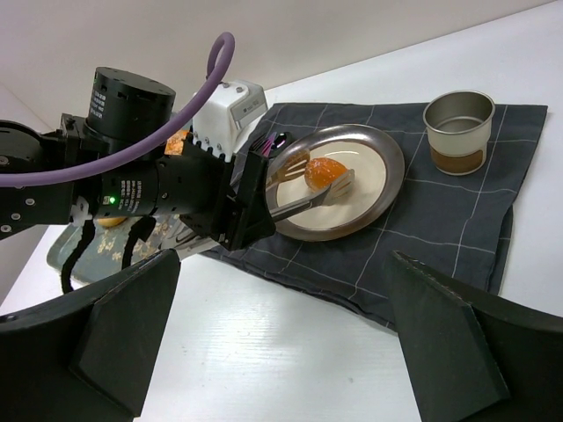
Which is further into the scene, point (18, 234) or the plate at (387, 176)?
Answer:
point (18, 234)
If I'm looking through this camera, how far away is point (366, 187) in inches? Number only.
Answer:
19.1
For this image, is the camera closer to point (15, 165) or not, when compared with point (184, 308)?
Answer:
yes
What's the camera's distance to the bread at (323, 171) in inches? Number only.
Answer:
18.9
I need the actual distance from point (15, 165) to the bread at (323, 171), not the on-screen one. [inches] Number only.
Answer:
13.8
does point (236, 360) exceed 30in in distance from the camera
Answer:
no
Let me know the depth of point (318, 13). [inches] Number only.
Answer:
25.6
